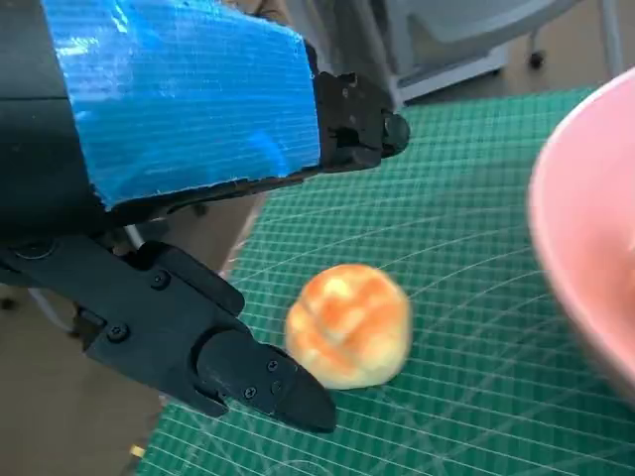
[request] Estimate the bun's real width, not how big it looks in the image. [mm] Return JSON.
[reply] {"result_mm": 76}
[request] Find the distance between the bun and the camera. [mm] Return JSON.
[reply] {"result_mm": 217}
